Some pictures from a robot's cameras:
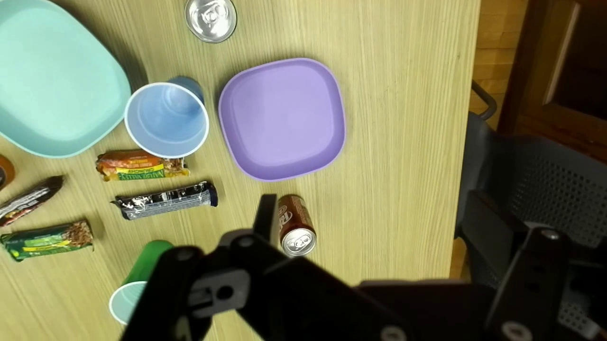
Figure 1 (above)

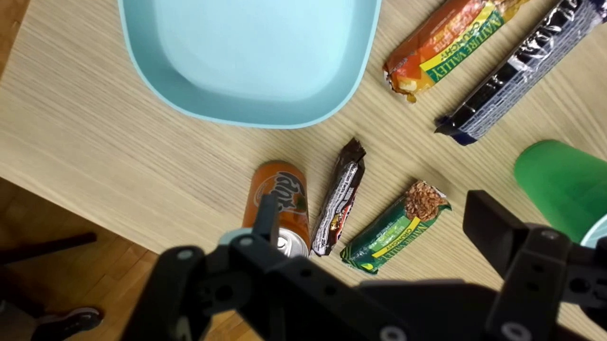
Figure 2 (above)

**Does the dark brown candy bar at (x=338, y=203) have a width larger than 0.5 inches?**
Yes.

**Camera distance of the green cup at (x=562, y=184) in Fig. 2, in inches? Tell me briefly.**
Depth: 11.9 inches.

